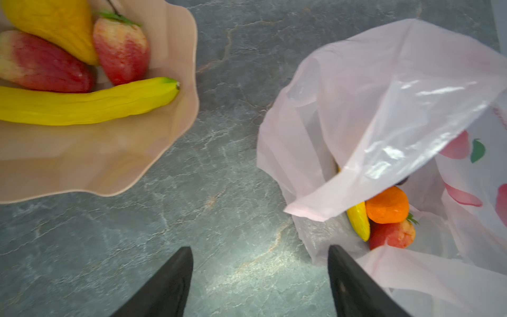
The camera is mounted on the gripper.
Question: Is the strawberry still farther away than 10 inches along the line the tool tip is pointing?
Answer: No.

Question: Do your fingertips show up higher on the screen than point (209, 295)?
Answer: Yes.

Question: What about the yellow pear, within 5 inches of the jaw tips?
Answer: No.

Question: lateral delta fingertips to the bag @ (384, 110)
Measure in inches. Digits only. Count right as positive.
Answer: +3.1

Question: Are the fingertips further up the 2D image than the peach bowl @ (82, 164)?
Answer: No.

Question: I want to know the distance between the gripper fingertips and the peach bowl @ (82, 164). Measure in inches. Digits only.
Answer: 8.7

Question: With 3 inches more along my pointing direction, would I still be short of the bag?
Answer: No.

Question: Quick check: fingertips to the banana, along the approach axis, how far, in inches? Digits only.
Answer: 5.5

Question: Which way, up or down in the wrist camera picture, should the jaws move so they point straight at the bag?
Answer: up

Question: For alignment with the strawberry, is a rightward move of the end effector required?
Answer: Yes.

